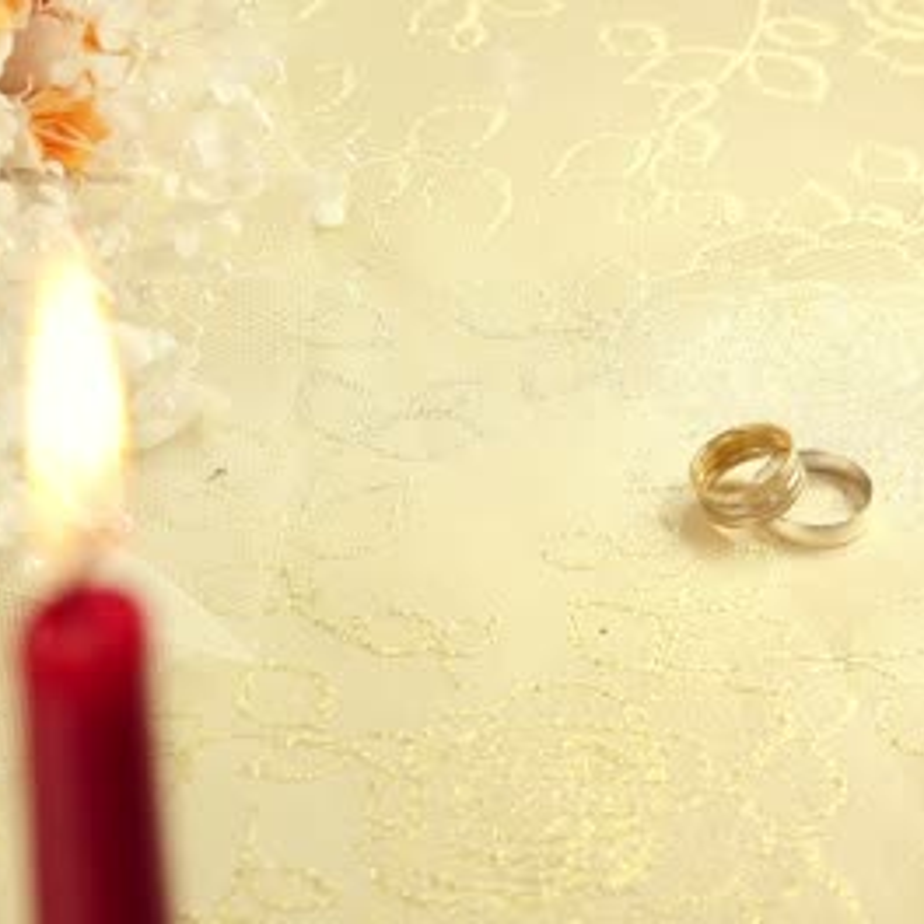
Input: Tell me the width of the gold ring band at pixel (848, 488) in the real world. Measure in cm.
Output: 1.9 cm.
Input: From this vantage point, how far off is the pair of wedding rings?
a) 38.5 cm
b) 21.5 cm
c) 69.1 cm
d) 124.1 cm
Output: c
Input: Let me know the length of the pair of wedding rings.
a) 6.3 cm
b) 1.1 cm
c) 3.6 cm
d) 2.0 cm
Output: c
